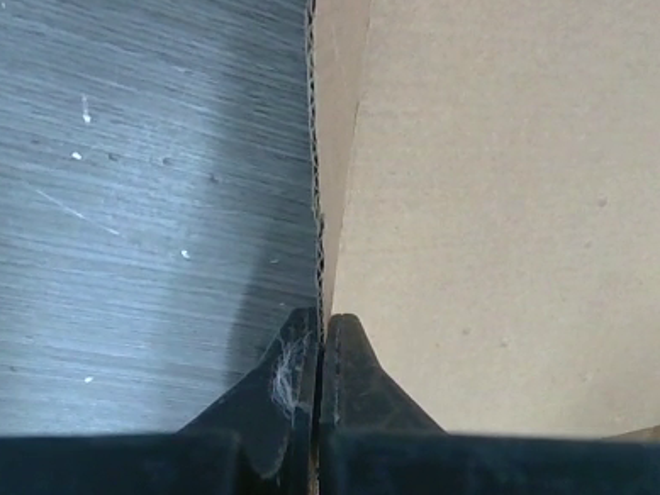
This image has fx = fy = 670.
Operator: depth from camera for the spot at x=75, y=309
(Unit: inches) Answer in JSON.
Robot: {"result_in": 10.4}
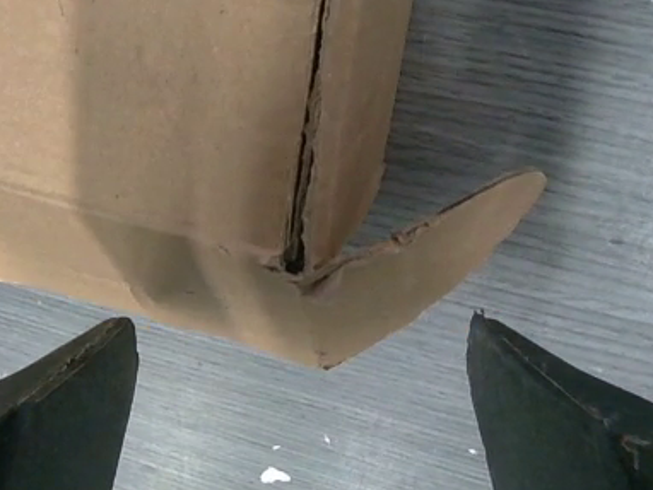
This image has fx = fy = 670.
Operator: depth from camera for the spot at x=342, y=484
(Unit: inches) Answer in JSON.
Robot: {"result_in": 8.6}
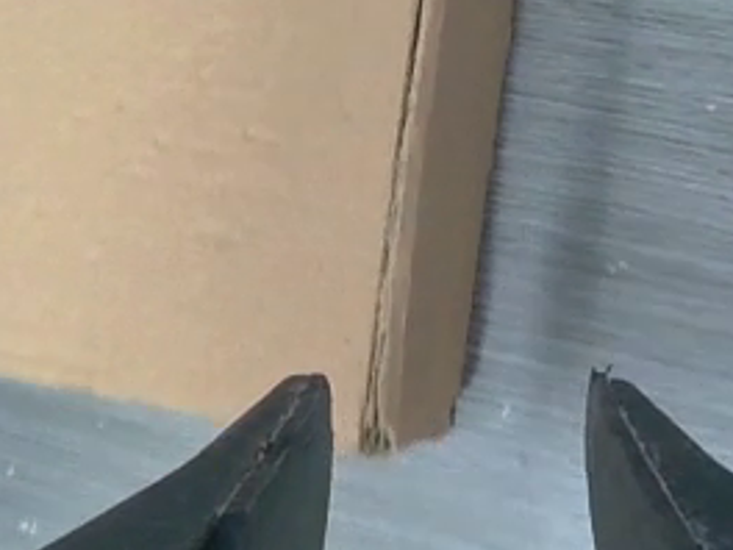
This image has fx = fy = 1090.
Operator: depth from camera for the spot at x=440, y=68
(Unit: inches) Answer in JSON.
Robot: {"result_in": 9.1}
